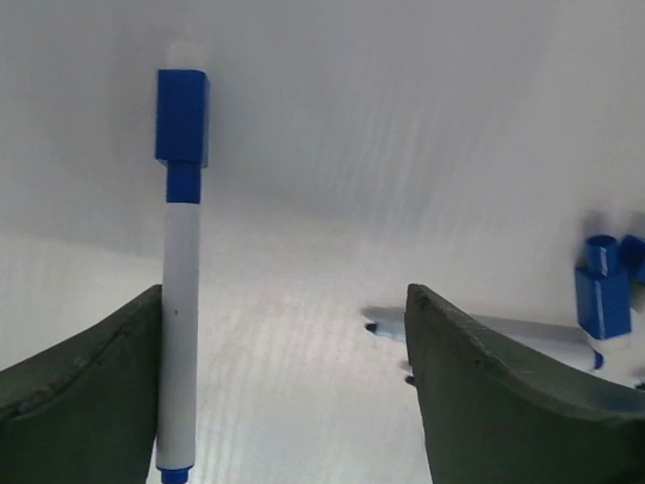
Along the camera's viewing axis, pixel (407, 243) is 167 mm out.
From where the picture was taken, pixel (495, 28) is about 145 mm away.
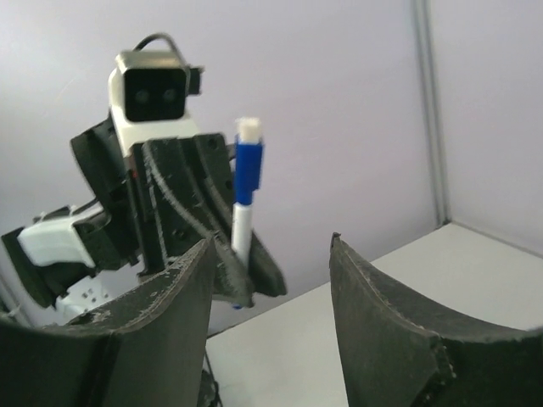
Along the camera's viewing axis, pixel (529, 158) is 730 mm out.
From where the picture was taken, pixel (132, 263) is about 352 mm away.
